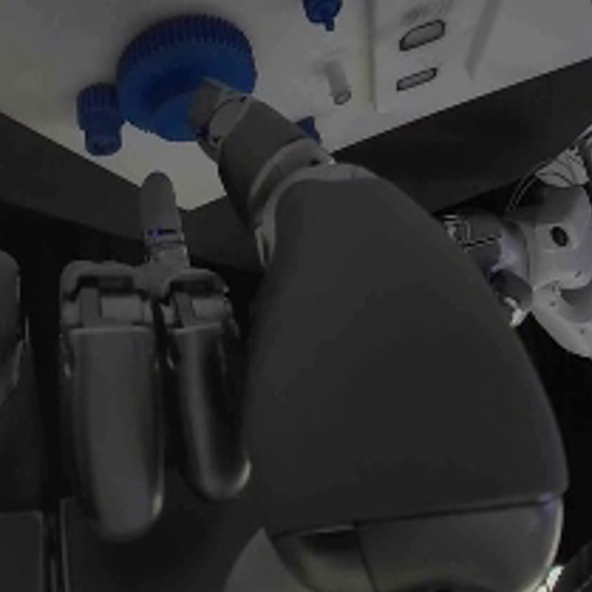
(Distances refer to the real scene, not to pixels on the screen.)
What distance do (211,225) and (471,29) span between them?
294 millimetres

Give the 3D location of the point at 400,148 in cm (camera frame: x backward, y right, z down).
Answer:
(-33.0, 9.8, -10.5)

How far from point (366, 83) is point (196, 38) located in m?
0.115

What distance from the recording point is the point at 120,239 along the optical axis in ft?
1.174

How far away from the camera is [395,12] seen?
14.1cm

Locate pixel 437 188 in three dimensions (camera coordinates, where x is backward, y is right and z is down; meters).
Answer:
(-0.516, 0.204, -0.118)

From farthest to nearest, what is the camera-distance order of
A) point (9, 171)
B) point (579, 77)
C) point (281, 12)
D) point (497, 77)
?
1. point (579, 77)
2. point (497, 77)
3. point (9, 171)
4. point (281, 12)

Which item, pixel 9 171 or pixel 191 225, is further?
pixel 191 225

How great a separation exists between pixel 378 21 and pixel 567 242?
282 mm

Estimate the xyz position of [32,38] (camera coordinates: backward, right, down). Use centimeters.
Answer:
(-10.1, -9.4, -7.2)

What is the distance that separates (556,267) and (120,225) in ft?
1.380

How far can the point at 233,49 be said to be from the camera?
131 mm

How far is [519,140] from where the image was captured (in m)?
0.412

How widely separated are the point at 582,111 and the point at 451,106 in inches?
10.46

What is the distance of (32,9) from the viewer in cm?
9.1

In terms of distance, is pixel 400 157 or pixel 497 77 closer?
pixel 497 77

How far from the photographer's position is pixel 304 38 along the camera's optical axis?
155mm

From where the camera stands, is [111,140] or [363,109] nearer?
[111,140]

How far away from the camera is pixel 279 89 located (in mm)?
187

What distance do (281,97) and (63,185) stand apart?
0.154 meters

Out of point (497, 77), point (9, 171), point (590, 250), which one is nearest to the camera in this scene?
point (9, 171)

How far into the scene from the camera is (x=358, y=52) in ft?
0.570

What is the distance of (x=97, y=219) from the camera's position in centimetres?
29.2
